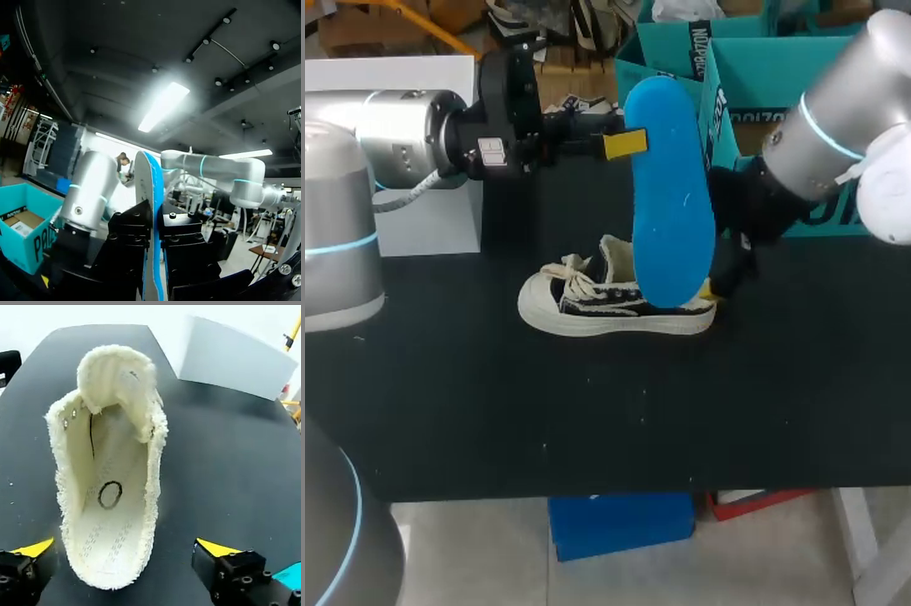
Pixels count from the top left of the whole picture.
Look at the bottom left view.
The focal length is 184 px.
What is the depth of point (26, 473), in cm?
20.4
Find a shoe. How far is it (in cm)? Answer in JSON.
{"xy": [109, 472], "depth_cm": 20.2}
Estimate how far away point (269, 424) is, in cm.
28.5
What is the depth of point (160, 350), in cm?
37.3
